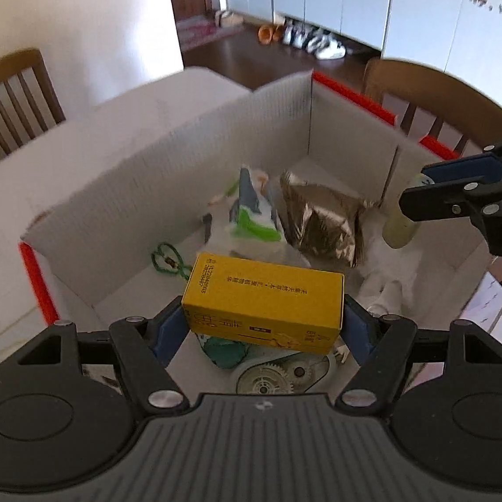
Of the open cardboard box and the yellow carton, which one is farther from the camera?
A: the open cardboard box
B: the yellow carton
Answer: A
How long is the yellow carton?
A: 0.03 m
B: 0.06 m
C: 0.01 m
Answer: B
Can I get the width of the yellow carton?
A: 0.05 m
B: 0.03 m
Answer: B
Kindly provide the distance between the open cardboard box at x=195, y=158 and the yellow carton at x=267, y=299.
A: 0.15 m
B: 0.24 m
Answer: A
